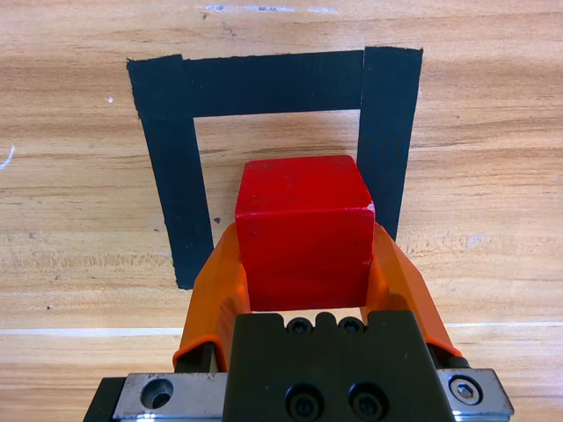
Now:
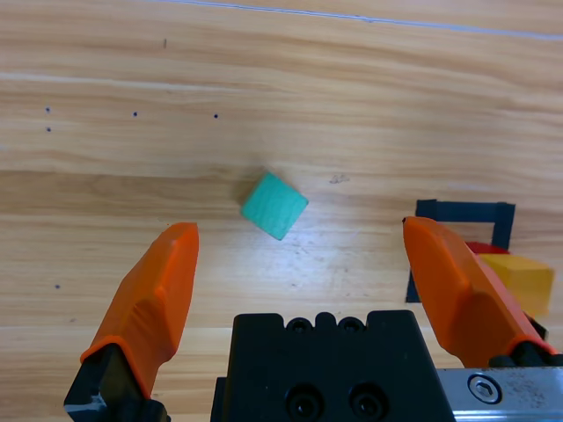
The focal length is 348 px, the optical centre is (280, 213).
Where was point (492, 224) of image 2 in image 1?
[352, 114]
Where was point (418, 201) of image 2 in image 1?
[130, 64]
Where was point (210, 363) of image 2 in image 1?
out of view
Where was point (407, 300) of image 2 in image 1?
[178, 284]
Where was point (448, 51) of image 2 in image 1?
out of view
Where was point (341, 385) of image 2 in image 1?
on the gripper
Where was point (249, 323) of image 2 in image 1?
on the gripper
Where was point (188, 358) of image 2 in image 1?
out of view
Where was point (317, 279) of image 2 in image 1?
out of view
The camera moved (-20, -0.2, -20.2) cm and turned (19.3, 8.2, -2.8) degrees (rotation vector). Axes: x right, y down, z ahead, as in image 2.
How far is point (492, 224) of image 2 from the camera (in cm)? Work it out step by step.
Same point in image 1: (352, 114)
Lens distortion: small
Without the rotation = (352, 114) rotated by (-19.3, -8.2, 2.8) degrees = (301, 237)
Shift in x = 301 − 492 = -191 px
Pixels from centre = 301 − 280 = 21 px
Depth = (focal length × move right − pixels from centre × move ahead) ÷ shift = (348 × (-20) − 21 × (-20.2)) ÷ (-191) = (-6960 − (-424.2)) ÷ (-191) = -6535.8 ÷ (-191) = 34.2 cm
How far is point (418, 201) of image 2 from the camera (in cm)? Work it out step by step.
Same point in image 1: (130, 64)
Lens distortion: small
Without the rotation = (130, 64) rotated by (-19.3, -8.2, 2.8) degrees = (87, 176)
Shift in x = 87 − 418 = -331 px
Pixels from centre = 87 − 280 = -193 px
Depth = (focal length × move right − pixels from centre × move ahead) ÷ shift = (348 × (-20) − (-193) × (-20.2)) ÷ (-331) = (-6960 − 3898.6) ÷ (-331) = -10858.6 ÷ (-331) = 32.8 cm
